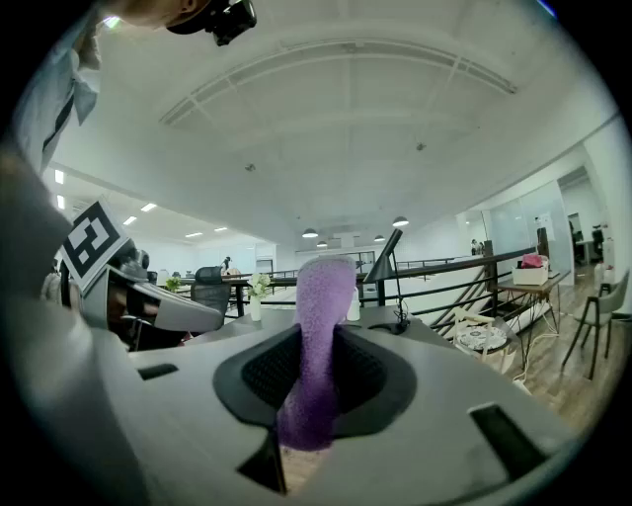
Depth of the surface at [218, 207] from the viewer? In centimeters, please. ~271.6 cm.
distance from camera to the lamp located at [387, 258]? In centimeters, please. ~68.5 cm.
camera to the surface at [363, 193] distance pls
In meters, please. ~4.137 m.
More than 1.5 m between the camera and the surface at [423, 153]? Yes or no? Yes.
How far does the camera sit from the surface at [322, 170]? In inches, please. ~128.0 in.
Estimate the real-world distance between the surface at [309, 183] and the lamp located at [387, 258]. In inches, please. ~136.8 in.
